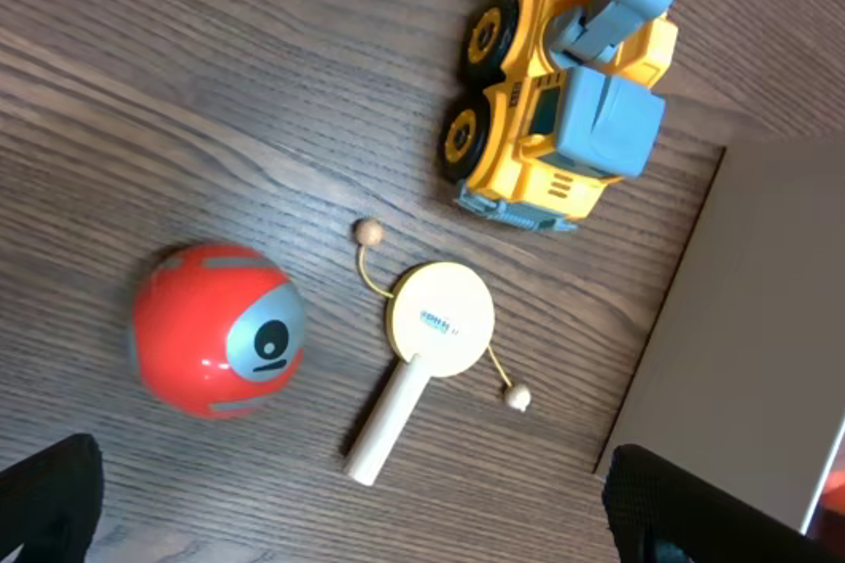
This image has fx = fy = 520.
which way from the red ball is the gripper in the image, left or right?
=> right
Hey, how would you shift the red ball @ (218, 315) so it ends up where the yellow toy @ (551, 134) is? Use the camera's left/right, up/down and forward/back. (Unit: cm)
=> 10.7 right / 6.0 up / 2.3 forward
